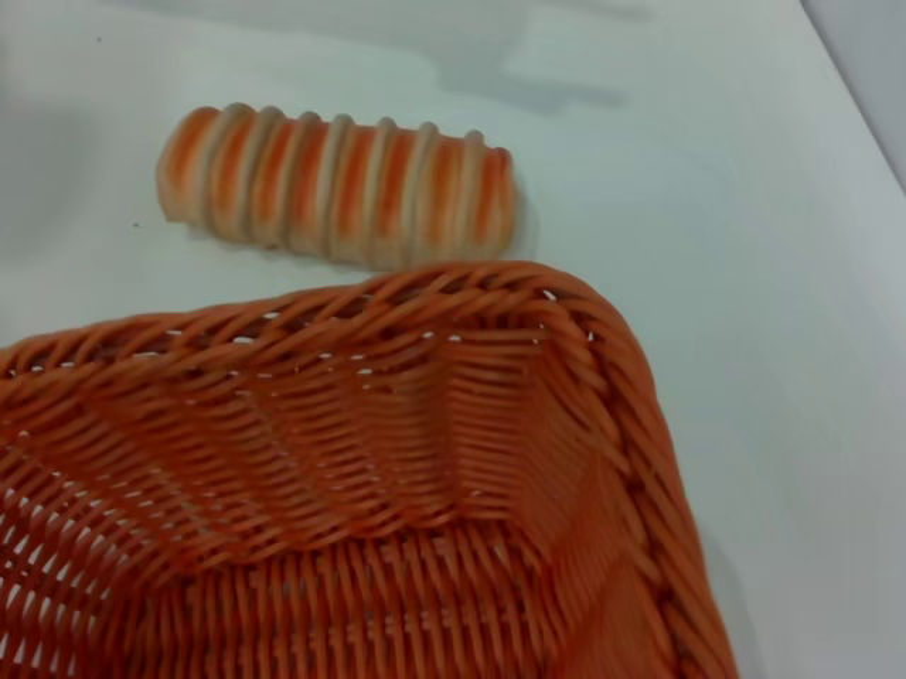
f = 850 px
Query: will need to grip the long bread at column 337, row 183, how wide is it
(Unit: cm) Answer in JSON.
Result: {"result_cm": 5.6}
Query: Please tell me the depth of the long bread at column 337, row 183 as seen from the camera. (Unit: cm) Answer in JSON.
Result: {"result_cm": 31.2}
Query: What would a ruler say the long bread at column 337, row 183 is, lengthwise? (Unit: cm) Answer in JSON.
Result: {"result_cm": 13.6}
